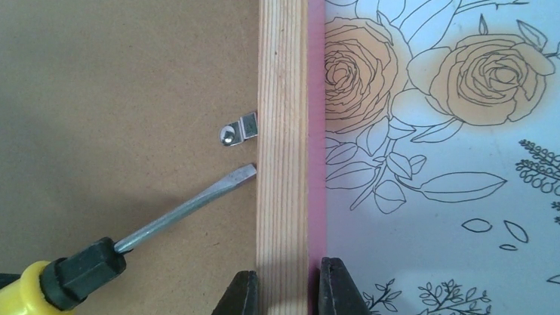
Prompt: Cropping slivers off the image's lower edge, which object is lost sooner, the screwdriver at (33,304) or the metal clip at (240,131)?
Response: the screwdriver

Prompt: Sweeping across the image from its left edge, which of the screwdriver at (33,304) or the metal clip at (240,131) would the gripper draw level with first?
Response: the screwdriver

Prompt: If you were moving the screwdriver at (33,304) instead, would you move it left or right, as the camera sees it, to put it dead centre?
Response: right

